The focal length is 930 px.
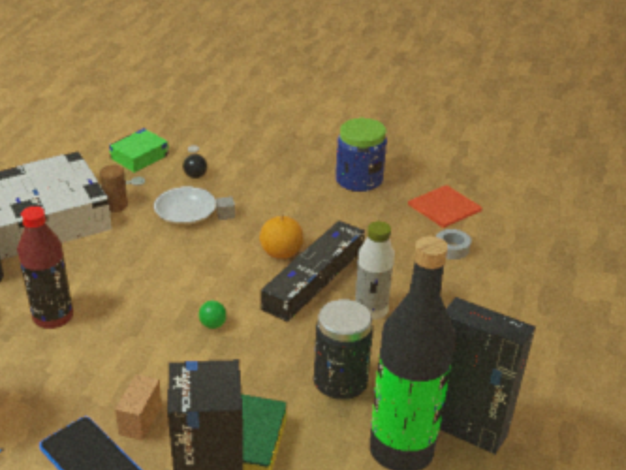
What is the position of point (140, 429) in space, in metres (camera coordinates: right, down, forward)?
(-0.207, 0.235, 1.091)

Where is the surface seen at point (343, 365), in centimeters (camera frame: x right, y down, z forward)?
(3.6, 15.9, 113.4)

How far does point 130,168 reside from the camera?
1.593 meters

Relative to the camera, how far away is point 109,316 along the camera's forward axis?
50.68 inches

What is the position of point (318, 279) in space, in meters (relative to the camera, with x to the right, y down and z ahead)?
(0.007, 0.063, 1.328)

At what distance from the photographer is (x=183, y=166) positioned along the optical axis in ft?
5.134

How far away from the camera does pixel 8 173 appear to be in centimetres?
147.0

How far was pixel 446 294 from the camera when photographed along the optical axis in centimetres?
135.4

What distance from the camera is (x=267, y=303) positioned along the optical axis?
129.3 cm

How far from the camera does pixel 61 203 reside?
4.607 ft

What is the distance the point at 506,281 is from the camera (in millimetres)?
1382

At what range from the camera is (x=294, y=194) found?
1550 mm
